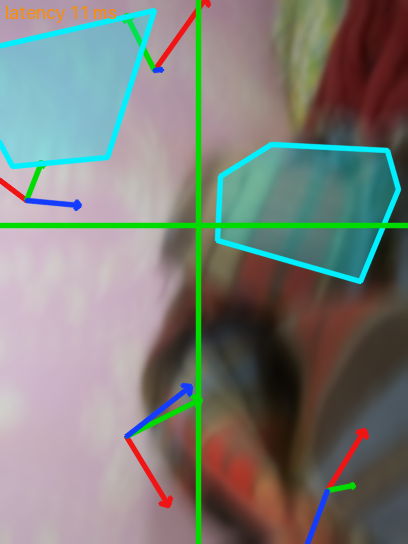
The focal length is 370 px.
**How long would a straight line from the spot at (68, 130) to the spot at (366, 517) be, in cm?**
About 48.1 cm.

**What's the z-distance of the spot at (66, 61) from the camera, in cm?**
About 49.9 cm.

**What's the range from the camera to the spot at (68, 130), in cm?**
About 46.3 cm.

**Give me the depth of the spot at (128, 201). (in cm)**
About 47.8 cm.

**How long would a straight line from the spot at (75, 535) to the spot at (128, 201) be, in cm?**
About 37.2 cm.

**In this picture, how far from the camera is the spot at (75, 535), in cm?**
About 29.0 cm.

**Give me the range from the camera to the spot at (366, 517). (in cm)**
About 5.5 cm.

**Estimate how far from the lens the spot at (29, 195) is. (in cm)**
About 40.1 cm.

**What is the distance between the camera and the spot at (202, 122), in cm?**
About 61.8 cm.

